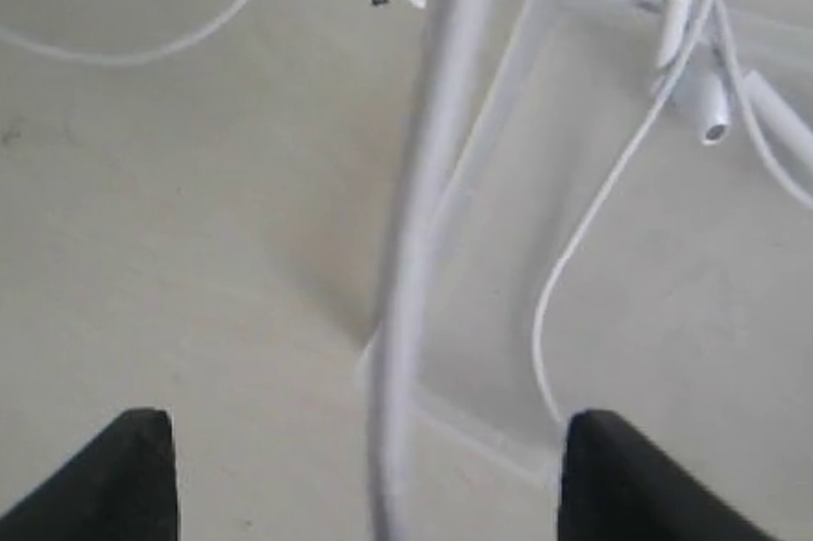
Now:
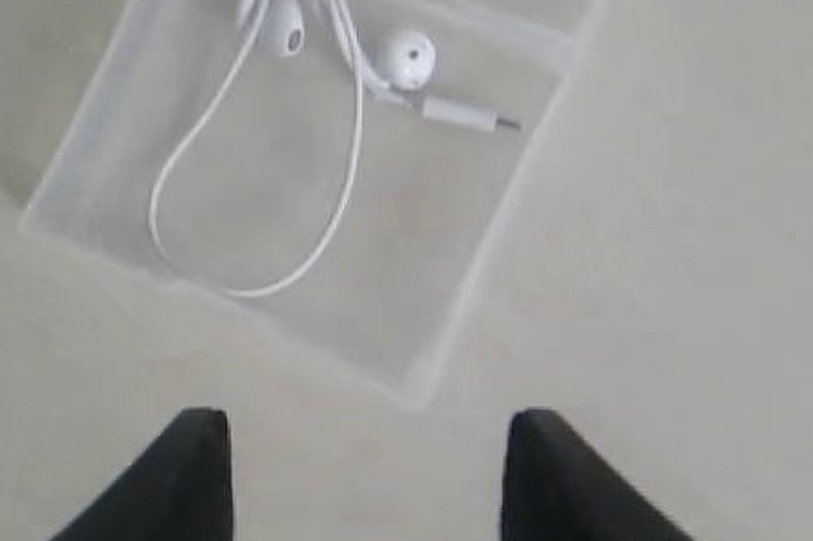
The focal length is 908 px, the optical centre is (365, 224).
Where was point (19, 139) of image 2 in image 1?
[354, 262]
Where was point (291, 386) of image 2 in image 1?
out of view
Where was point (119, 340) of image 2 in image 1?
[469, 520]
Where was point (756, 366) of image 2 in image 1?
out of view
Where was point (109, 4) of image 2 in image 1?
[460, 101]
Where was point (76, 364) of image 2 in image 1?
out of view
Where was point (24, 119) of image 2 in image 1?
[360, 238]
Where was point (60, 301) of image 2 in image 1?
[398, 462]
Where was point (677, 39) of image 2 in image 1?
out of view
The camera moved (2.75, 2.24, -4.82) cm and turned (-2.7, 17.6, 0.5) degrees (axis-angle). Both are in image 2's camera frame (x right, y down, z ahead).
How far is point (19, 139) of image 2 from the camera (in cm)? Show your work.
Same point in image 1: (354, 262)
Lens distortion: small
With the camera's turn undone = (354, 262) rotated by (2.7, -17.6, -0.5) degrees = (65, 221)
Shift in y = 221 − 139 = 82 px
Pixels from centre = 221 − 224 = -3 px
Depth = (focal length × move down − pixels from centre × move ahead) ÷ shift = (908 × 2.24 − (-3) × (-4.82)) ÷ 82 = (2033.92 − 14.46) ÷ 82 = 2019.46 ÷ 82 = 24.6 cm
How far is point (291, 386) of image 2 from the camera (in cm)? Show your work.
Same point in image 1: out of view, so can't triangulate
Depth ≈ 23.1 cm
